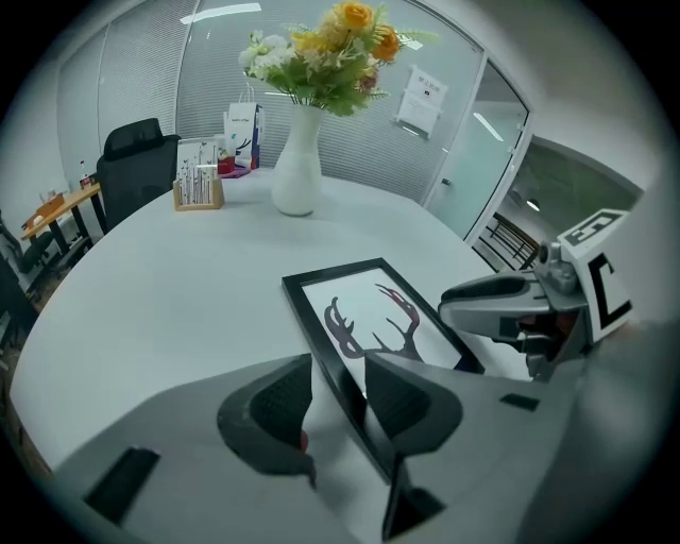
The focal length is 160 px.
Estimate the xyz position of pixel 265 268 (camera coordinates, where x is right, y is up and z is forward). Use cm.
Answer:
(-9.0, 0.6, 18.5)

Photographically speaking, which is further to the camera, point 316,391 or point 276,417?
point 316,391

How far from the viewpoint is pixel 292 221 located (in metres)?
0.29

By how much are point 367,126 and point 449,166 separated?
1655 mm

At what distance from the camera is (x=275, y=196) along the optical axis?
276mm

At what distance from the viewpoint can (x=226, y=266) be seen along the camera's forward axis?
6.76 inches

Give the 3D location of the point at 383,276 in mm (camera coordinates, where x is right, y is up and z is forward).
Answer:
(60, -5, 211)

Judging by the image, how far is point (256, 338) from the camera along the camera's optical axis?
0.401 ft

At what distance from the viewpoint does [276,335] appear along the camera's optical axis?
129 millimetres

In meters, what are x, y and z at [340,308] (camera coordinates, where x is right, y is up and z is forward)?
(0.002, -0.036, 0.157)

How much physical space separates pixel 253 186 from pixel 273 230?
277 millimetres

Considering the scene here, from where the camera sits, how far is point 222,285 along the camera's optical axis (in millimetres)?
150

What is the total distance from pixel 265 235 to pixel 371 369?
0.23m

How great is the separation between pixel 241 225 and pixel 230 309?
0.17 meters

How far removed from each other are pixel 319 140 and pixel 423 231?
3.344 ft

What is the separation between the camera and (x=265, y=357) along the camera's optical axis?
0.11m

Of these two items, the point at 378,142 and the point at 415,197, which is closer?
the point at 378,142

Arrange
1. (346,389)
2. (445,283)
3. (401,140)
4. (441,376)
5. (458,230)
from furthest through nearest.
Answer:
1. (458,230)
2. (401,140)
3. (445,283)
4. (346,389)
5. (441,376)

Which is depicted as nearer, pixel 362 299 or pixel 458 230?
pixel 362 299

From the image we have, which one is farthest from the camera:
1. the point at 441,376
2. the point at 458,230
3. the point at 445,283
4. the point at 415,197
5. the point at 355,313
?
the point at 458,230

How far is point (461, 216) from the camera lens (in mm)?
1666

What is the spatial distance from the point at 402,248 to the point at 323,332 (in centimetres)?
25.4

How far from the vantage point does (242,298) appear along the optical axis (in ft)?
0.48
